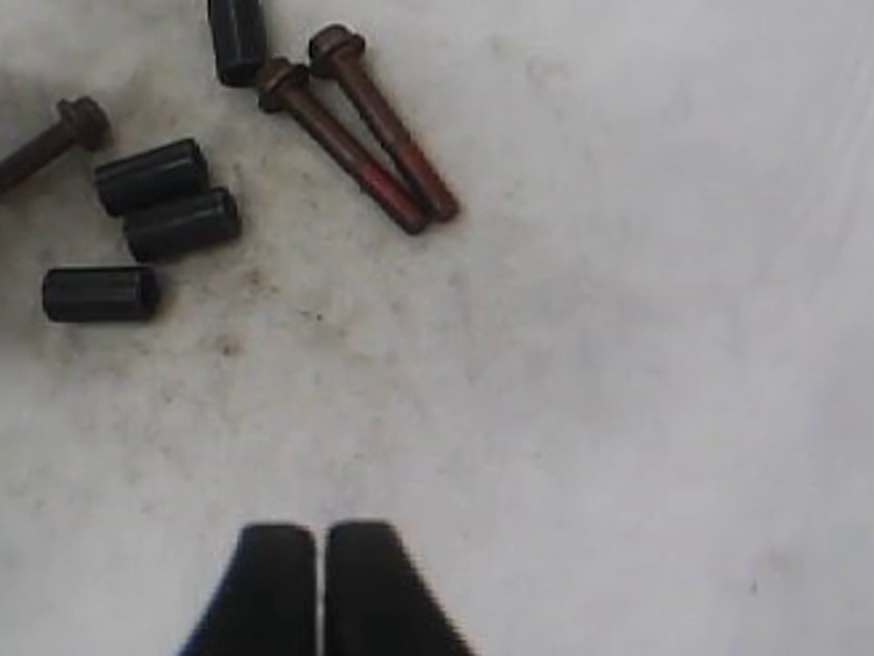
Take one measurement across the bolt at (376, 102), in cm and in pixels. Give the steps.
True size ≈ 7.1 cm
Edges: (319, 32), (458, 201)
Apparent size = sqrt((458 - 319)^2 + (201 - 32)^2) = 219 px
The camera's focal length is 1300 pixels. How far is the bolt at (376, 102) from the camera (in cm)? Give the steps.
Depth = focal length * true size / apparent size = 1300 * 7.1 / 219 = 42.1 cm
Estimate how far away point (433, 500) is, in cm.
38.2
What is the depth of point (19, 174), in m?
0.444
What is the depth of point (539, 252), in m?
0.396
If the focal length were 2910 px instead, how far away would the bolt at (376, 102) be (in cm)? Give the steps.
Depth = focal length * true size / apparent size = 2910 * 7.1 / 219 = 94.3 cm
